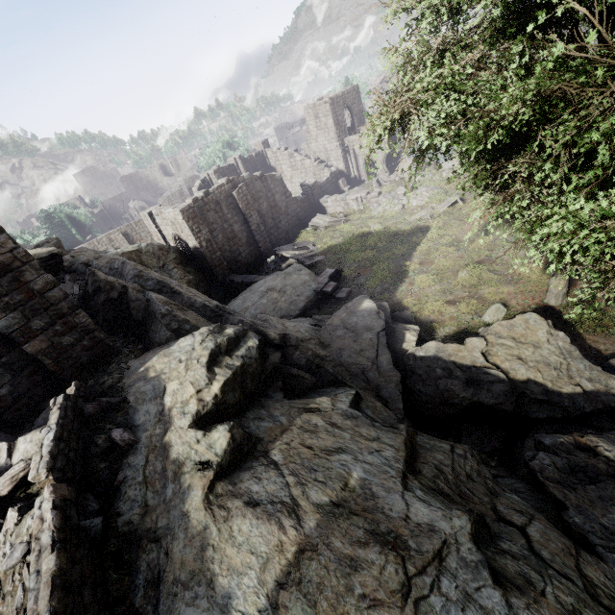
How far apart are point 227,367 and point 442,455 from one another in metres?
4.37

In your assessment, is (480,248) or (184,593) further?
(480,248)

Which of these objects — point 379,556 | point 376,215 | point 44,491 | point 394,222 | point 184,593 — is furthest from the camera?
point 376,215

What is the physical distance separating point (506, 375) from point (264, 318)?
351 inches

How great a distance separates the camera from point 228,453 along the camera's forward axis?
4746 mm

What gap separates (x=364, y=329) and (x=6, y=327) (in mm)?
10570

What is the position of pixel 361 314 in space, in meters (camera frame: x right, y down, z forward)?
(2.41, 0.32, 13.63)

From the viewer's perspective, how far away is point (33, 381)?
696 cm

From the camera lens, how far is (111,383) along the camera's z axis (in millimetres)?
7020

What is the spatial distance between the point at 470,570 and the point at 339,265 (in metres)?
19.5

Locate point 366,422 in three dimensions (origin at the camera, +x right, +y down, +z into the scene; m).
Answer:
(1.04, 2.02, 5.42)

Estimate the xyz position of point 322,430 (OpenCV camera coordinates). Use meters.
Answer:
(0.26, 2.14, 5.32)

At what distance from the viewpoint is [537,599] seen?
2.95 m

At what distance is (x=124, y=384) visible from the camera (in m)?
6.98

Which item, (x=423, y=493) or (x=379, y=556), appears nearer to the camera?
(x=379, y=556)

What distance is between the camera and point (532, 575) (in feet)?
10.4

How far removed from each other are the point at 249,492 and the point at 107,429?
3.27 meters

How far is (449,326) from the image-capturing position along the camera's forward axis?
517 inches

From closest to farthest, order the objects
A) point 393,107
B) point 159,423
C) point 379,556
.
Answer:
point 379,556, point 159,423, point 393,107

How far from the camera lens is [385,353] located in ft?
36.0

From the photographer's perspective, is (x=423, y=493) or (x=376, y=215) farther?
(x=376, y=215)

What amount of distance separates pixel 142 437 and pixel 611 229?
25.8ft

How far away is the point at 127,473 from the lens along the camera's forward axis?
16.2 ft
